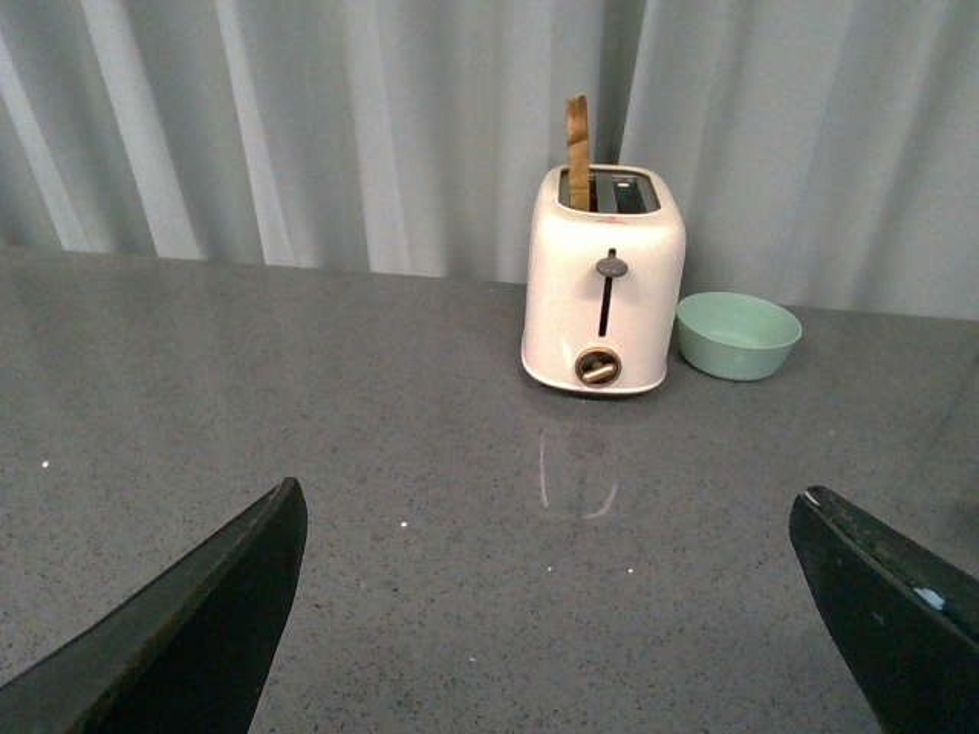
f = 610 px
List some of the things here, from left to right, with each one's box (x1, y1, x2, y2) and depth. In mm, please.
white toaster: [522, 165, 685, 395]; 489 mm
green bowl: [676, 292, 802, 381]; 665 mm

